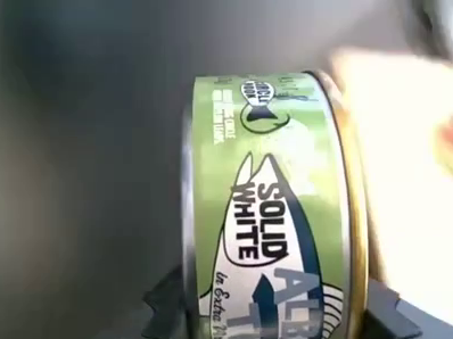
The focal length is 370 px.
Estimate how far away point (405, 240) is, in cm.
25.9
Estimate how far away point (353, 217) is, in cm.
7.2
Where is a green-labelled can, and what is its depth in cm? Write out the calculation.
Pixel: (274, 220)
Opposite edges: (183, 232), (365, 225)
Size in the image = √((365 - 183)² + (232 - 225)²) = 182 px
True size ≈ 3.5 cm
Depth = focal length × true size / size in the image = 370 × 3.5 / 182 = 7.1 cm
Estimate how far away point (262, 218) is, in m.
0.071
